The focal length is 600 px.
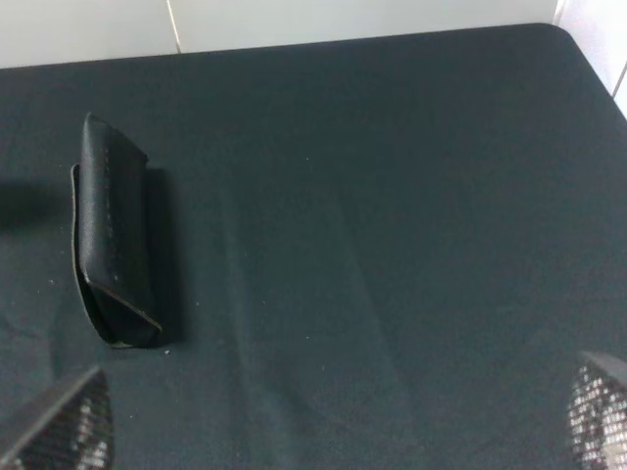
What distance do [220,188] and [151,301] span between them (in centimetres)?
13.8

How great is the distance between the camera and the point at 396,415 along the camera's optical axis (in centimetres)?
38.2

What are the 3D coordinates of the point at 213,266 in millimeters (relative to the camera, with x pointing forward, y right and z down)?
(461, -79, 24)

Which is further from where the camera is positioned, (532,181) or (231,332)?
(532,181)

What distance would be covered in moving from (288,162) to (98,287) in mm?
222

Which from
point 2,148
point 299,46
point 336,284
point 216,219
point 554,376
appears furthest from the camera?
point 299,46

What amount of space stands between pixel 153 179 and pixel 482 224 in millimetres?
282

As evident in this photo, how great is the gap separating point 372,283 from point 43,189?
296 mm

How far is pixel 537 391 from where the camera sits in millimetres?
390

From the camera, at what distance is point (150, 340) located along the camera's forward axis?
41.6cm

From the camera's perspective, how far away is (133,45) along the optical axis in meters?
0.651

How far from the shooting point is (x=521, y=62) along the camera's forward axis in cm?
61.7

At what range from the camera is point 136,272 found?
0.406 meters

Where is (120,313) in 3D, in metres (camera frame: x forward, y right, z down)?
(0.401, -0.131, 0.052)

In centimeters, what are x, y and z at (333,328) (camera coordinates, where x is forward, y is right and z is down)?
(42.3, 1.3, 6.6)

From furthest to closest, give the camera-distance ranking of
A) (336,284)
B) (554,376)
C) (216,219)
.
(216,219), (336,284), (554,376)

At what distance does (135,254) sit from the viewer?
418mm

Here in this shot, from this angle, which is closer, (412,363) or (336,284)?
(412,363)

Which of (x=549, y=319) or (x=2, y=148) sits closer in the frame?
(x=549, y=319)

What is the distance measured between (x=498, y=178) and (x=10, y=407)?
0.407 m

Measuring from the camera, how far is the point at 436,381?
39.6 centimetres

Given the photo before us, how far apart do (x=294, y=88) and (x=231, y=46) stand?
0.108m

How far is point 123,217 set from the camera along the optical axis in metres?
0.424
